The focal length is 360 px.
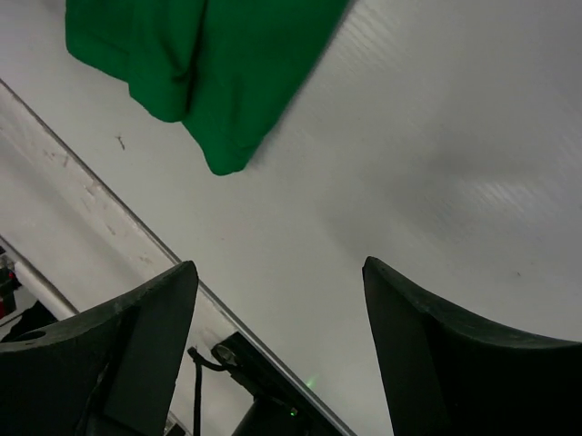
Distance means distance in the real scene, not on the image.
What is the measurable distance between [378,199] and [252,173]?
3.38 inches

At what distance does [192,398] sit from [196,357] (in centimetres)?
27.6

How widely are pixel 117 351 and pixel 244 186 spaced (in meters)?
0.173

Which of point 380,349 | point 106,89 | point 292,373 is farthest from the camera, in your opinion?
point 292,373

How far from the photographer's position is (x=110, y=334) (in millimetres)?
80

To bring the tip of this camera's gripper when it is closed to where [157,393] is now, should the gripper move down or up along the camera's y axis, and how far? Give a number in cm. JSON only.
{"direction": "down", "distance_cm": 3.3}

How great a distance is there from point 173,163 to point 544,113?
235mm

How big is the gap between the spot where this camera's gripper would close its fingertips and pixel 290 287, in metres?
0.137

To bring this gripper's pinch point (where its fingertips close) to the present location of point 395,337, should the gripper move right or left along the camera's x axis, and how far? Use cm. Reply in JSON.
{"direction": "right", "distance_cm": 3.6}

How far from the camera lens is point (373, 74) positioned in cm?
16.2

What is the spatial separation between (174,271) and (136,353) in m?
0.040

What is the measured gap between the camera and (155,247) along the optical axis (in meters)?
0.361

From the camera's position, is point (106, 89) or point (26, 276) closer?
point (106, 89)

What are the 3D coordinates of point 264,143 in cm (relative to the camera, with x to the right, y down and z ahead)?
(-1.7, -4.6, 21.8)

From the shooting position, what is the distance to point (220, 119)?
20.5 centimetres

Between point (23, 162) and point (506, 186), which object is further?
point (23, 162)

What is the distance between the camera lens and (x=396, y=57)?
15.3 centimetres

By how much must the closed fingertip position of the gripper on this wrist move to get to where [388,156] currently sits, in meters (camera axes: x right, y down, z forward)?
(0.053, -0.051, 0.031)

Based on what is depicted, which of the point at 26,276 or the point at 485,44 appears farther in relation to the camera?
the point at 26,276

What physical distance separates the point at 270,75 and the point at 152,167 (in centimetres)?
15.5

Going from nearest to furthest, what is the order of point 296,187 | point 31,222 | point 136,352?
point 136,352 → point 296,187 → point 31,222

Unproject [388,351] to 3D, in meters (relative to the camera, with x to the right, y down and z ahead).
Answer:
(0.031, 0.042, 0.116)

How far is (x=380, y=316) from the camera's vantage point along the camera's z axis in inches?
4.95

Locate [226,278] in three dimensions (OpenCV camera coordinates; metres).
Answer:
(-0.059, 0.052, 0.325)

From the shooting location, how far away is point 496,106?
0.143 metres

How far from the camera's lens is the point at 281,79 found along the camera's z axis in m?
0.180

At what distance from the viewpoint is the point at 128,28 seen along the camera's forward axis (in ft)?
0.667
